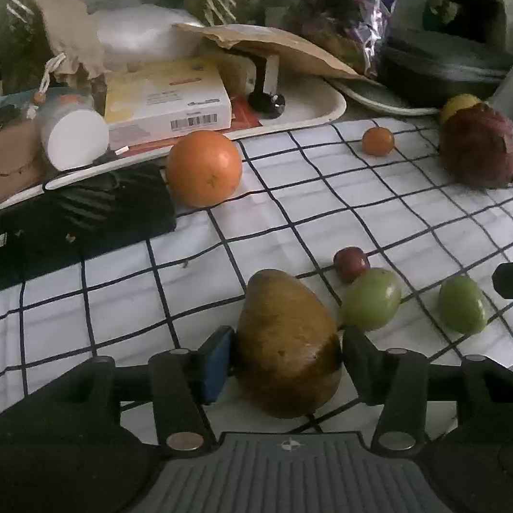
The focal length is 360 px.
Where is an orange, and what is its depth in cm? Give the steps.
Pixel: (202, 162)
Edge pixels: (204, 130), (204, 207)
Size in the image = 207 - 130 = 77 px
Physical size ~ 4.6 cm
Distance from the camera = focal length * physical size / size in the image = 360 * 4.6 / 77 = 21.5 cm
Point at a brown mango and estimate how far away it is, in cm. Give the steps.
Pixel: (288, 345)
Edge pixels: (236, 342), (339, 344)
Size in the image = sqrt((339 - 236)**2 + (344 - 342)**2) = 103 px
Physical size ~ 3.7 cm
Distance from the camera = focal length * physical size / size in the image = 360 * 3.7 / 103 = 12.9 cm
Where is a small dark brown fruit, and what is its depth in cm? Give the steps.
Pixel: (350, 260)
Edge pixels: (336, 273), (363, 252)
Size in the image = sqrt((363 - 336)**2 + (273 - 252)**2) = 34 px
Physical size ~ 1.8 cm
Distance from the camera = focal length * physical size / size in the image = 360 * 1.8 / 34 = 19.1 cm
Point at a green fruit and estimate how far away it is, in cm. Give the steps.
Pixel: (371, 302)
Edge pixels: (347, 290), (397, 308)
Size in the image = sqrt((397 - 347)**2 + (308 - 290)**2) = 53 px
Physical size ~ 2.6 cm
Distance from the camera = focal length * physical size / size in the image = 360 * 2.6 / 53 = 17.7 cm
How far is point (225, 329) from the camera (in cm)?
12.9
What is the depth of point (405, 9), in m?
0.412
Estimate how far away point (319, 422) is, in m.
0.143
